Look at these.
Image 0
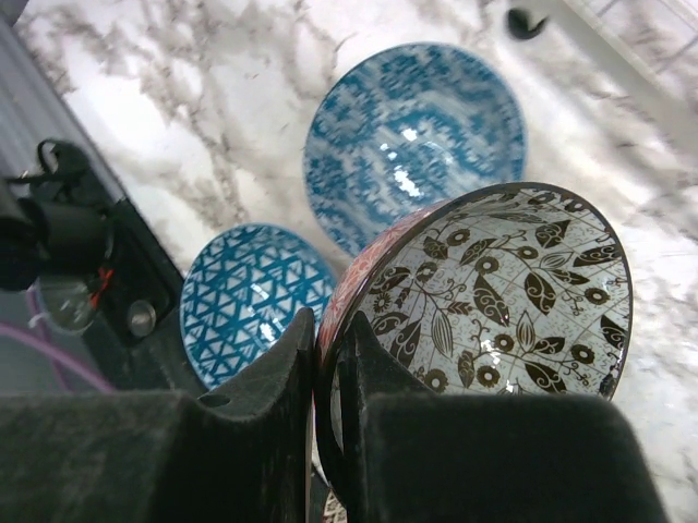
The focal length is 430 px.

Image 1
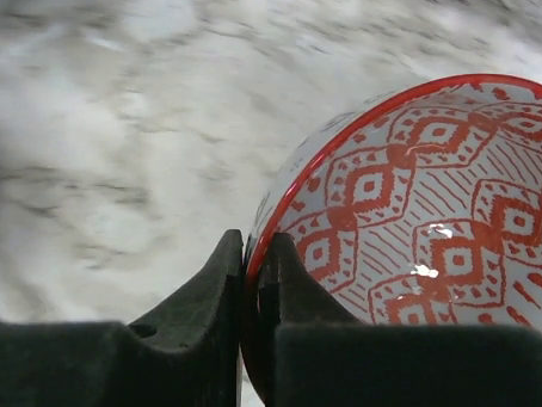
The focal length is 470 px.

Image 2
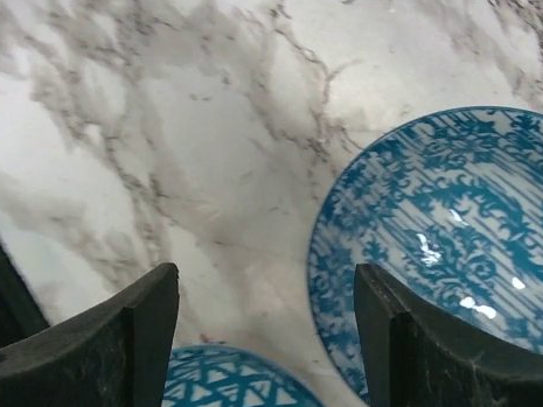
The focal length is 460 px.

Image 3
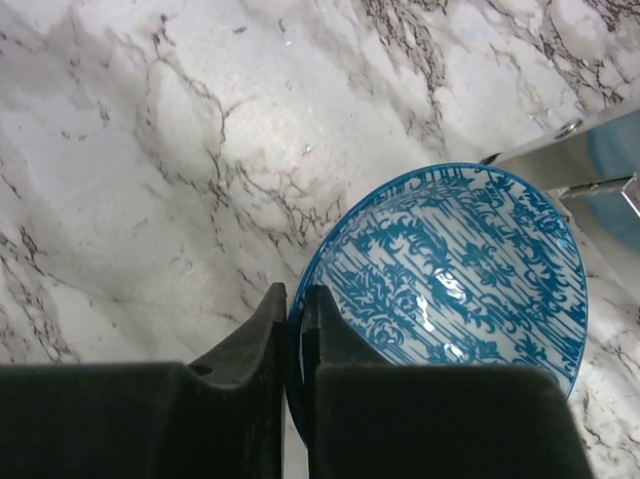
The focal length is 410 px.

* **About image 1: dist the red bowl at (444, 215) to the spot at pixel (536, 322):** 48 mm
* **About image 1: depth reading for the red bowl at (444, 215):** 169 mm
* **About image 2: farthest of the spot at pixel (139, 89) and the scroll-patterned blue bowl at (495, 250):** The spot at pixel (139, 89)
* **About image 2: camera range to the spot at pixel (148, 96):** 263 mm
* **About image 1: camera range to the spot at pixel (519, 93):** 128 mm
